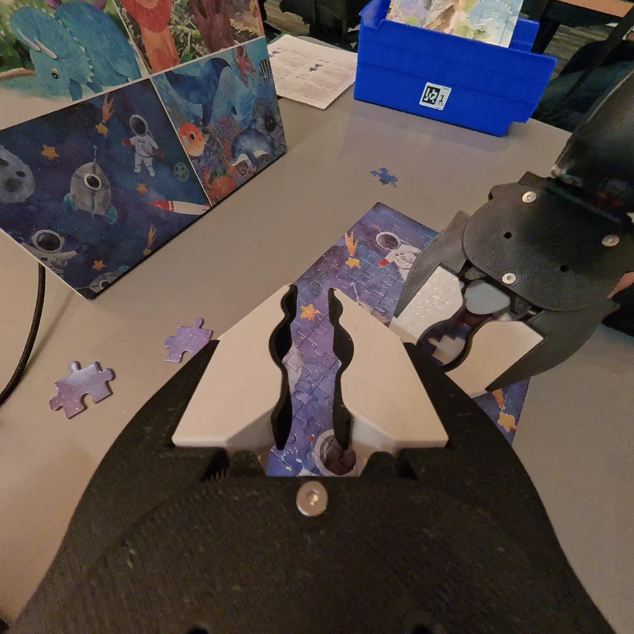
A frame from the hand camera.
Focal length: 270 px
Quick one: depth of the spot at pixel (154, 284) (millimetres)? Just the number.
236
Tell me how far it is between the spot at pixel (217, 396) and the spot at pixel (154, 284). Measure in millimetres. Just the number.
205
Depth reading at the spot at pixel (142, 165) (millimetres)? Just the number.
223
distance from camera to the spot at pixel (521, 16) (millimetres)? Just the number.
1108
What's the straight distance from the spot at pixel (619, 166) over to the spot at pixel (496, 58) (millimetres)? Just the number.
470
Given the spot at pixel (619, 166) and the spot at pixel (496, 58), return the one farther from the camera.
spot at pixel (496, 58)
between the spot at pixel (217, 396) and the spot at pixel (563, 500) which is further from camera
spot at pixel (563, 500)
